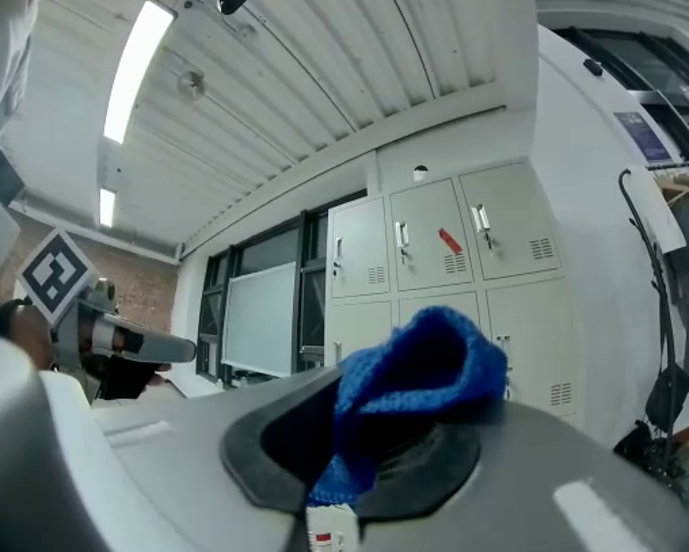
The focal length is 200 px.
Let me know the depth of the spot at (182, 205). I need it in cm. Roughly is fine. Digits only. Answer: 246
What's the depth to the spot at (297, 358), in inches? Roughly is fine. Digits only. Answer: 71
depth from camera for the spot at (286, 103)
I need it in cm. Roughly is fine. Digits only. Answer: 129
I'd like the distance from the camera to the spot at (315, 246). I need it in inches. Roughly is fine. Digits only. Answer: 85
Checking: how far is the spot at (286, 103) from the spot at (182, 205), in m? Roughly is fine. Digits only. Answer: 2.26
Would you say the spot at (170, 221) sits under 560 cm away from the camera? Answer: Yep.
